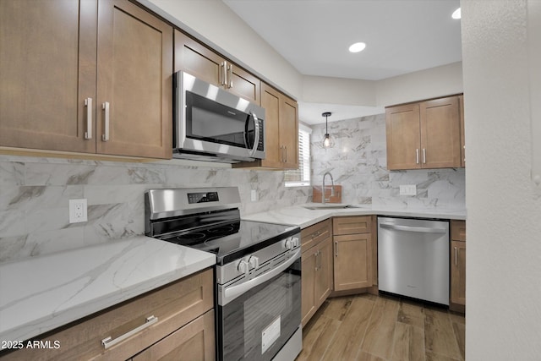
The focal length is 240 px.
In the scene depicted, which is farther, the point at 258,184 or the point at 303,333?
the point at 258,184

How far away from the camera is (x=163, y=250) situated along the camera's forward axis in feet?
3.78

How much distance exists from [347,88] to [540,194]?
2806mm

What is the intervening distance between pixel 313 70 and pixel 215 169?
163 cm

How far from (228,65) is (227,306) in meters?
1.53

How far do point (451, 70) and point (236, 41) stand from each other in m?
2.30

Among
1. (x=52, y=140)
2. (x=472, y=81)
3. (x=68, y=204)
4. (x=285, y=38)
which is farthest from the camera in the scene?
(x=285, y=38)

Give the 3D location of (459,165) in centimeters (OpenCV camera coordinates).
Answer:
(196, -16, 245)

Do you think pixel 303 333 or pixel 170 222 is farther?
pixel 303 333

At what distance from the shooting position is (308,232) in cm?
200

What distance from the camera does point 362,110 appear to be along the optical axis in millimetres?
3051

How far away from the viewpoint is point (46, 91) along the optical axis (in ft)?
2.93

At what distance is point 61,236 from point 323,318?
209 cm

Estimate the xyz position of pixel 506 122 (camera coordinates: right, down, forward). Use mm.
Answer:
(455, -112, 454)

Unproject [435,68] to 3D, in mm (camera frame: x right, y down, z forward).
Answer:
(1799, -1224, 2568)

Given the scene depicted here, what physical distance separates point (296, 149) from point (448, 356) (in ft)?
6.87

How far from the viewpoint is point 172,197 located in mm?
1586

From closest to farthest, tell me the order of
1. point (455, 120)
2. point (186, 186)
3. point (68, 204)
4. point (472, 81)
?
1. point (472, 81)
2. point (68, 204)
3. point (186, 186)
4. point (455, 120)

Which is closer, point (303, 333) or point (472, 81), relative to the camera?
point (472, 81)

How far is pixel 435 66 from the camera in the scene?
100 inches

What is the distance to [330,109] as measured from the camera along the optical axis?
9.89 ft

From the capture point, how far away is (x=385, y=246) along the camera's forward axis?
99.3 inches

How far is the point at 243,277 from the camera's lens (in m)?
1.18
